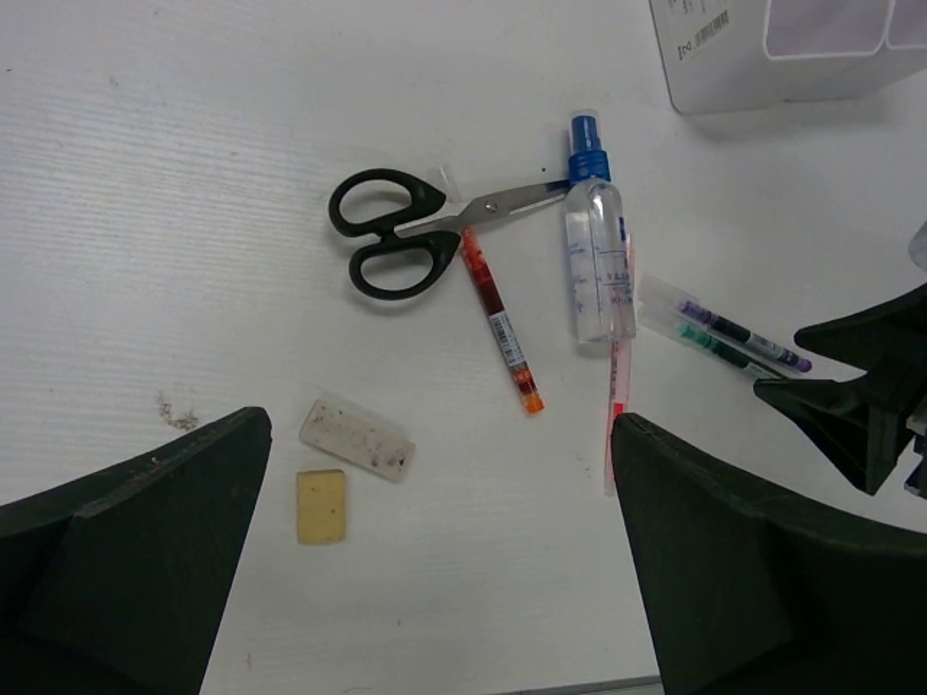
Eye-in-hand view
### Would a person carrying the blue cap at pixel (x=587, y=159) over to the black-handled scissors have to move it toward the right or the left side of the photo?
left

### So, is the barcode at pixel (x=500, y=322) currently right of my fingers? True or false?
true

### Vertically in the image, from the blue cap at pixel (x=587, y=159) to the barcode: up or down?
down

